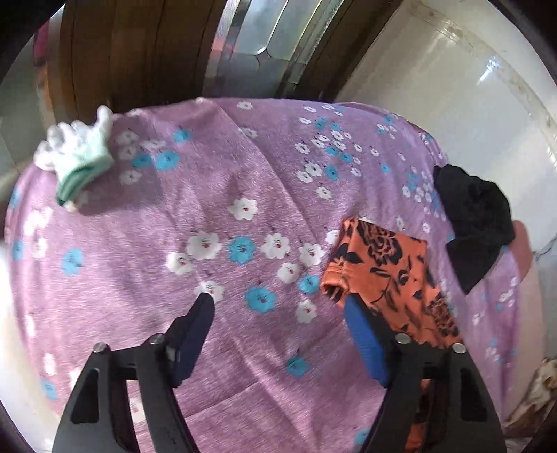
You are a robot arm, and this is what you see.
> Tell me the distance from the camera to the surface at (164, 236). Answer in centimeters. Format: JSON
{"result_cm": 14.2}
> Tell me the distance between the surface at (213, 68) and the surface at (276, 208). Answer in centimeters. Format: JSON
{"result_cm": 57.0}
> Estimate how far from the lens the surface at (159, 138) is. Answer in centimeters. Format: JSON
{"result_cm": 17.8}
> What's the distance between the surface at (164, 236) and the surface at (159, 138) in centimeters? Format: JSON
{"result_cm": 11.5}
> which is deeper the surface at (417, 216) or the surface at (223, 191)
Format: JSON
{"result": "surface at (417, 216)"}
> How far is the surface at (272, 306) away from the surface at (223, 191) in centimeters? Format: JSON
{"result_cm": 10.5}
